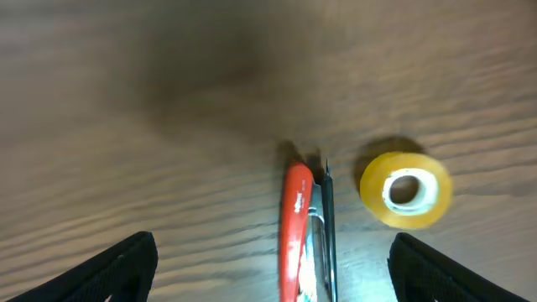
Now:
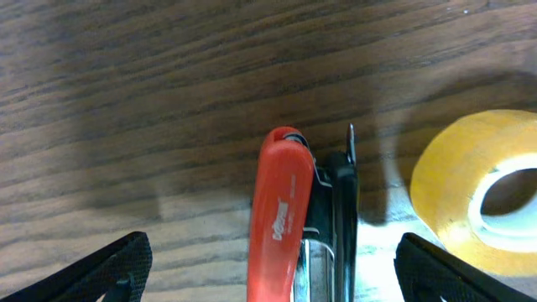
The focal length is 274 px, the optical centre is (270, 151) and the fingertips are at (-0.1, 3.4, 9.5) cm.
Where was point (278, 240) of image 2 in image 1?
[297, 212]
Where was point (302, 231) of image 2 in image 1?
[308, 208]
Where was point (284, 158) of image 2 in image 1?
[298, 172]
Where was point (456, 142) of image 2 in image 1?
[376, 165]
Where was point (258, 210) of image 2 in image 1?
[287, 198]
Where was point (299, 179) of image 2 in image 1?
[306, 181]
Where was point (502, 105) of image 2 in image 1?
[395, 149]
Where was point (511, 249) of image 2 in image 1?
[409, 215]
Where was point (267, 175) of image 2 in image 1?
[289, 179]
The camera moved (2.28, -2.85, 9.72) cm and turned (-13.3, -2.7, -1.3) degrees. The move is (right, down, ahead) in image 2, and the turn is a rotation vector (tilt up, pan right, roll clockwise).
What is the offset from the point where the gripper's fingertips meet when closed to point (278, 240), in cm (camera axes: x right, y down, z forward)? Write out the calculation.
Same point in image 1: (297, 212)
Lens distortion: small
Corrected for the turn = (297, 212) rotated by (13.3, 2.7, 1.3) degrees = (309, 148)
Shift in y = 148 - 240 = -92 px
Pixels from centre = 148 - 151 = -3 px
Depth = (focal length * move down - pixels from centre * move ahead) / shift = (274 * (-2.85) - (-3) * 9.72) / (-92) = (-780.9 - (-29.16)) / (-92) = -751.74 / (-92) = 8.2 cm
Right of the camera = (x - centre x) * depth / focal length = (278 - 270) * 8.2 / 274 = 0.2 cm
Down from the camera = (y - centre y) * depth / focal length = (240 - 151) * 8.2 / 274 = 2.7 cm
Offset = (right, down, depth) - fingertips = (0.2, 2.7, 8.2) - (-0.1, 3.4, 9.5) = (0.3, -0.7, -1.3) cm
Is that point where the fingertips would close? maybe
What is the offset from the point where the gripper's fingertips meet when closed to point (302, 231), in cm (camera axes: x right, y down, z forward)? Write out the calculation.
Same point in image 1: (308, 208)
Lens distortion: small
Corrected for the turn = (308, 208) rotated by (13.3, 2.7, 1.3) degrees = (320, 145)
Shift in y = 145 - 231 = -86 px
Pixels from centre = 145 - 151 = -6 px
Depth = (focal length * move down - pixels from centre * move ahead) / shift = (274 * (-2.85) - (-6) * 9.72) / (-86) = (-780.9 - (-58.32)) / (-86) = -722.58 / (-86) = 8.4 cm
Right of the camera = (x - centre x) * depth / focal length = (302 - 270) * 8.4 / 274 = 1.0 cm
Down from the camera = (y - centre y) * depth / focal length = (231 - 151) * 8.4 / 274 = 2.5 cm
Offset = (right, down, depth) - fingertips = (1.0, 2.5, 8.4) - (-0.1, 3.4, 9.5) = (1.1, -0.9, -1.1) cm
Is that point where the fingertips would close? maybe
